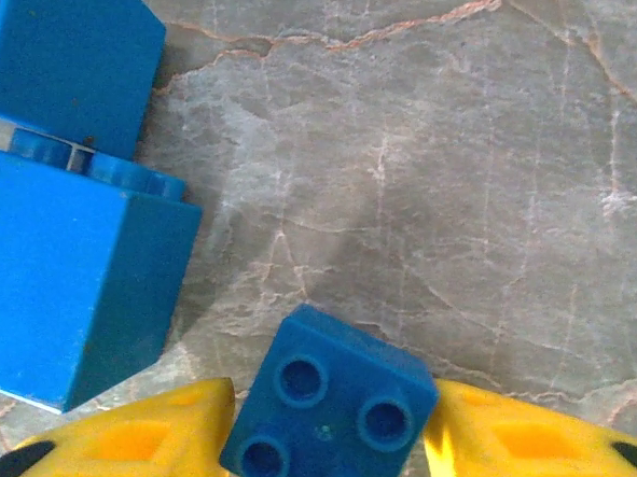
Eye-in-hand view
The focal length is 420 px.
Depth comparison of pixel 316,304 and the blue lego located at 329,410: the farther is pixel 316,304.
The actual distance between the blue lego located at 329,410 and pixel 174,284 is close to 1.8 inches.
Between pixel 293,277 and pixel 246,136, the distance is 1.4 inches.
